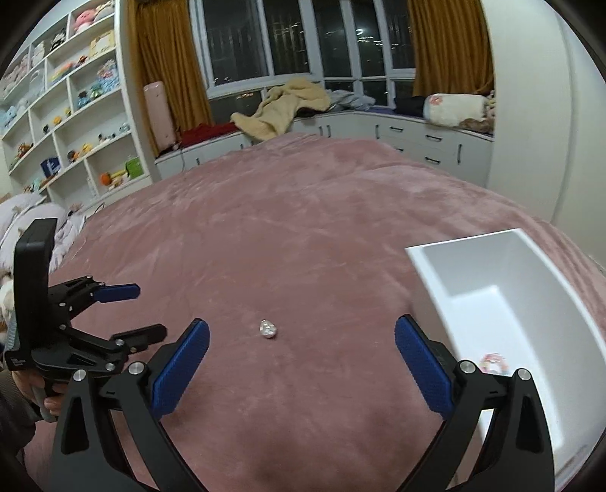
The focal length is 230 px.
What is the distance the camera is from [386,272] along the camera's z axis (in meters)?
0.325

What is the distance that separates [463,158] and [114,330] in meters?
1.743

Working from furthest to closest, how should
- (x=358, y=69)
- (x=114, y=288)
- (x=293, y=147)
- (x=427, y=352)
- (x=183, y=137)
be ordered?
(x=358, y=69) > (x=183, y=137) > (x=293, y=147) > (x=114, y=288) > (x=427, y=352)

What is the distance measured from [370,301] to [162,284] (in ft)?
1.160

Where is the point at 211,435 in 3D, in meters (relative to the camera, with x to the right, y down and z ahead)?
(-0.097, 0.195, 0.173)

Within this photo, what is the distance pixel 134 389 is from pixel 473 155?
160.9 cm

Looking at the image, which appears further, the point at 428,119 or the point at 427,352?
the point at 428,119

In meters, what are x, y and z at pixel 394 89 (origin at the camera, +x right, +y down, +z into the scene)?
(0.972, -1.723, 1.900)

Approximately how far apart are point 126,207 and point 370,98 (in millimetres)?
2192

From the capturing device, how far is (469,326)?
0.755 feet

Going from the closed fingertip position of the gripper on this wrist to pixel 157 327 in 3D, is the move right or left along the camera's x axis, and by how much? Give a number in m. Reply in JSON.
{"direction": "left", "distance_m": 0.125}

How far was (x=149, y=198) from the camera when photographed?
2.757ft

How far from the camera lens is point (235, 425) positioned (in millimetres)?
185

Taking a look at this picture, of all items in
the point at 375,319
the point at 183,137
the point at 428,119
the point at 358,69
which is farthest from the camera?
the point at 358,69

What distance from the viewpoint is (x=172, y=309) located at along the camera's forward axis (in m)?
0.322

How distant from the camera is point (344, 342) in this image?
25.1 centimetres

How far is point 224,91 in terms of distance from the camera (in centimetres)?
173.7

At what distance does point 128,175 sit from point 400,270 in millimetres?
1489

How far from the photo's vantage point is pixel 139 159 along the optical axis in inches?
40.44

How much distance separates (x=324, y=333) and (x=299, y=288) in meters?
0.082

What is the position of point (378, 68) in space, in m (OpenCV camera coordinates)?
(0.845, -2.041, 1.899)

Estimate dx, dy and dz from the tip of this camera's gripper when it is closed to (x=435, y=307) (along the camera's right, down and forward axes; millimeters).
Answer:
(109, 10, 38)

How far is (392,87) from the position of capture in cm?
189.3

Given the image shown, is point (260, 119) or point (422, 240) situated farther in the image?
point (260, 119)

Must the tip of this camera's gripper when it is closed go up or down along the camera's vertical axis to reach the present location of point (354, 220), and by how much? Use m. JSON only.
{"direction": "up", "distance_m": 0.095}

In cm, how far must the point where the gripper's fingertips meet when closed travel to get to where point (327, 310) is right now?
17.0
